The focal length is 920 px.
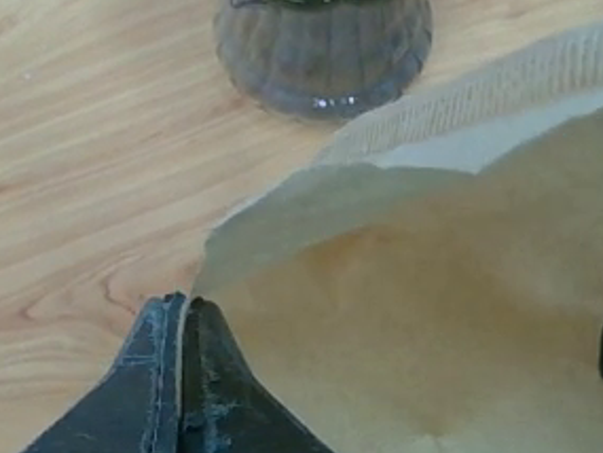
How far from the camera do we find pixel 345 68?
43.0 centimetres

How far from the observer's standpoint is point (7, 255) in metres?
0.43

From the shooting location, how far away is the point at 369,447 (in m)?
0.16

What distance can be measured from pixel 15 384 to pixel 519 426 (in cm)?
30.4

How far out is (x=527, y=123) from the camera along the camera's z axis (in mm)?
128

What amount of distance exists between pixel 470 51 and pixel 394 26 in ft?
0.26

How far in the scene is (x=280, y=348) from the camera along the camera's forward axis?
0.15 meters

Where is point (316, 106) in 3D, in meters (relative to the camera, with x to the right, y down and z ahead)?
(0.006, -0.058, 0.445)

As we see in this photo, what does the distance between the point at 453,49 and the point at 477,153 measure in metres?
0.37

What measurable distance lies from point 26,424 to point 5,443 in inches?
0.49

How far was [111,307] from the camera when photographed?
1.402 ft

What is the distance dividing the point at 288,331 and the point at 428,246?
0.090 feet

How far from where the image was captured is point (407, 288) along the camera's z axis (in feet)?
0.50

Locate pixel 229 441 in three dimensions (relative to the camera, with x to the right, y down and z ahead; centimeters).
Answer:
(-0.7, 2.1, 8.8)

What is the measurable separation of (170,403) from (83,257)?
35.0 cm

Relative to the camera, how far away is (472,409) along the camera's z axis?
0.16 metres

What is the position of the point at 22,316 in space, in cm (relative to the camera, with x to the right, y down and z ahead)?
(-13.3, 4.3, 42.3)

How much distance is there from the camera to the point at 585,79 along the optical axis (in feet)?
0.42
